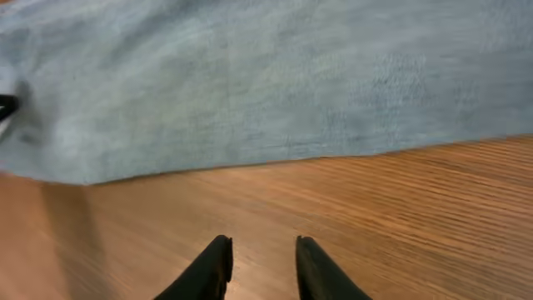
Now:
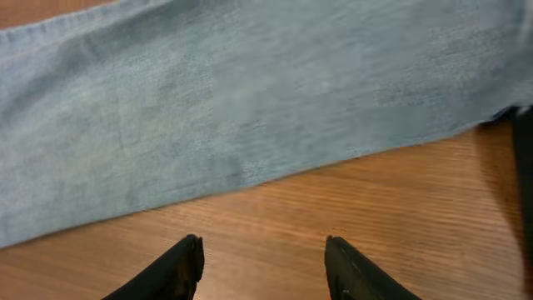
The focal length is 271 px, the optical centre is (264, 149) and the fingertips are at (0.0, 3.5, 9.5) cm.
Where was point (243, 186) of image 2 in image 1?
[365, 153]
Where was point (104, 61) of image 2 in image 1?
[218, 3]
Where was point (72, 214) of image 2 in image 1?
[168, 159]
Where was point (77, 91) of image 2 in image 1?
[184, 33]
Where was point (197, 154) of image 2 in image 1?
[316, 110]
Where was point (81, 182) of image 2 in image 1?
[180, 128]
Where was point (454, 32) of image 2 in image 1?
out of view
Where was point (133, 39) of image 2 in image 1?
out of view
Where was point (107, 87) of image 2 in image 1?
[217, 31]
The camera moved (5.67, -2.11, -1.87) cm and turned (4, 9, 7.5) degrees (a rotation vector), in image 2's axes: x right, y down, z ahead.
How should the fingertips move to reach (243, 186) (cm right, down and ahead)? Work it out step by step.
Same point in image 1: (365, 153)
Lens distortion: small
Corrected for the turn = (365, 153) rotated by (-4, -9, -7.5) degrees = (320, 161)
Shift in x = 320 − 243 = 77 px
Pixels from centre = 320 − 264 = 56 px
Depth = (focal length × move right − pixels from centre × move ahead) / shift = (271 × 5.67 − 56 × (-1.87)) / 77 = (1536.57 − (-104.72)) / 77 = 1641.29 / 77 = 21.3 cm
Right of the camera = (x − centre x) × depth / focal length = (243 − 264) × 21.3 / 271 = -1.7 cm
Down from the camera = (y − centre y) × depth / focal length = (186 − 149) × 21.3 / 271 = 2.9 cm
Offset = (right, down, depth) − fingertips = (-1.7, 2.9, 21.3) − (0.0, 3.5, 9.5) = (-1.7, -0.6, 11.8) cm
If I closed now, would that point be between the fingertips? no
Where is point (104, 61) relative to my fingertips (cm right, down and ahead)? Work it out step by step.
Same point in image 1: (218, 3)
Lens distortion: small
Corrected for the turn = (218, 3) rotated by (-4, -9, -7.5) degrees = (157, 31)
Shift in x = 157 − 104 = 53 px
Pixels from centre = 157 − 264 = -107 px
Depth = (focal length × move right − pixels from centre × move ahead) / shift = (271 × 5.67 − (-107) × (-1.87)) / 53 = (1536.57 − 200.09) / 53 = 1336.48 / 53 = 25.2 cm
Right of the camera ≈ -15.0 cm
Down from the camera ≈ -8.3 cm
Offset = (right, down, depth) − fingertips = (-15.0, -8.3, 25.2) − (0.0, 3.5, 9.5) = (-15.0, -11.8, 15.7) cm
If I closed now, would that point be between the fingertips? no
